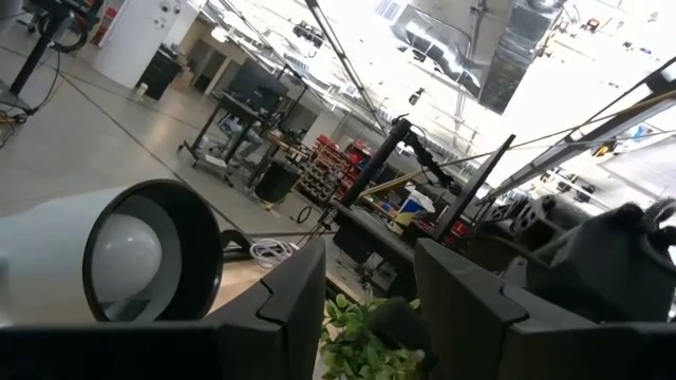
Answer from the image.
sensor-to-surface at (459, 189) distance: 1.37 metres
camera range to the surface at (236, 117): 3.78 metres
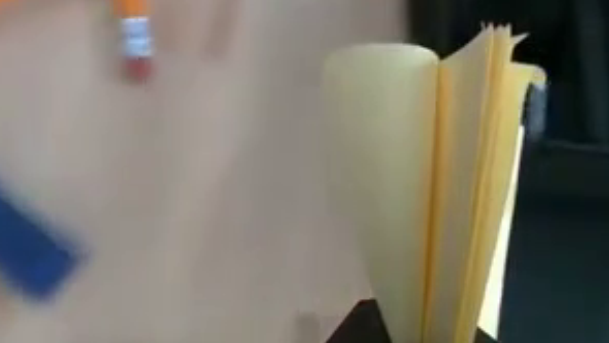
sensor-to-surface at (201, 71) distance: 0.24 metres
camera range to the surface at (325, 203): 0.24 metres
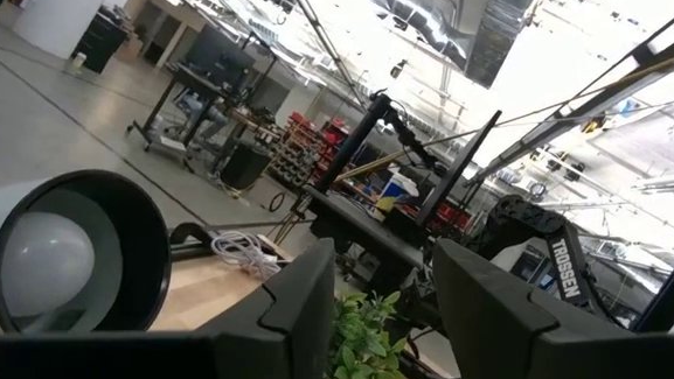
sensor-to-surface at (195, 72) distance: 3.58 metres
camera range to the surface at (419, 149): 1.39 metres
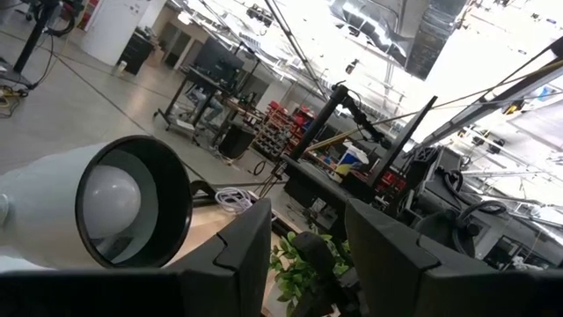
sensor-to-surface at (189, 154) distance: 3.40 metres
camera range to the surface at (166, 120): 3.67 metres
